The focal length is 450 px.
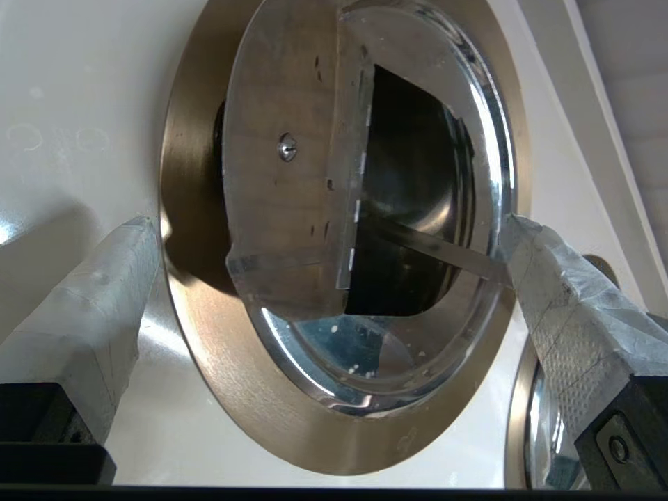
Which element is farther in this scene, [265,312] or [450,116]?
[450,116]

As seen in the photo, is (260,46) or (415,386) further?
(415,386)

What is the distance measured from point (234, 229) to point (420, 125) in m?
0.134

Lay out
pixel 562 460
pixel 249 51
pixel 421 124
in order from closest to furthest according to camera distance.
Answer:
1. pixel 249 51
2. pixel 421 124
3. pixel 562 460

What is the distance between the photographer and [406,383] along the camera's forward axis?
10.71 inches

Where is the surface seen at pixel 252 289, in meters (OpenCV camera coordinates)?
(-0.036, 0.017, 0.192)

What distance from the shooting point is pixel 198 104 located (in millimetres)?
169

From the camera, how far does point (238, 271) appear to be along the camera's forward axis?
186 millimetres

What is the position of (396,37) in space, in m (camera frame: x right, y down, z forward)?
(0.032, -0.112, 0.242)

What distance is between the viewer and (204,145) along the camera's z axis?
0.564 feet

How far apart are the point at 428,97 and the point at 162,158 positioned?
0.167 m

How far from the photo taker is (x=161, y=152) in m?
0.159

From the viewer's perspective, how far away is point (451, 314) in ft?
0.985

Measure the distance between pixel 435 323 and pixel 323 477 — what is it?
114 mm

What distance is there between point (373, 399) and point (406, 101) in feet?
0.541

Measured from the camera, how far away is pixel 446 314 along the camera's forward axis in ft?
0.969

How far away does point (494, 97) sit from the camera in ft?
1.021
